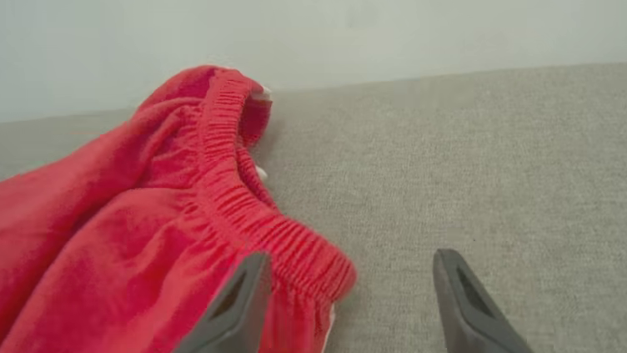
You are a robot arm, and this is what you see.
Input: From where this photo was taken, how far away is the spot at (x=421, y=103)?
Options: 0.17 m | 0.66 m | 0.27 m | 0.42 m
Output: 0.27 m
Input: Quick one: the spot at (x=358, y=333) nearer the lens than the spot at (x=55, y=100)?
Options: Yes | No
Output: Yes
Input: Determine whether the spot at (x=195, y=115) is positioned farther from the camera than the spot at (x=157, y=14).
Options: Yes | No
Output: No
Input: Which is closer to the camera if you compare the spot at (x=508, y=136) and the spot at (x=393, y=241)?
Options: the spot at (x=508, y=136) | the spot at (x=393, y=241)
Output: the spot at (x=393, y=241)
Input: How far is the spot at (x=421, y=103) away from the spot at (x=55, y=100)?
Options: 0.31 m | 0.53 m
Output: 0.53 m
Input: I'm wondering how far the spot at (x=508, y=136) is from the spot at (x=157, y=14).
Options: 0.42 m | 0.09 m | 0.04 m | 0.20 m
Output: 0.42 m
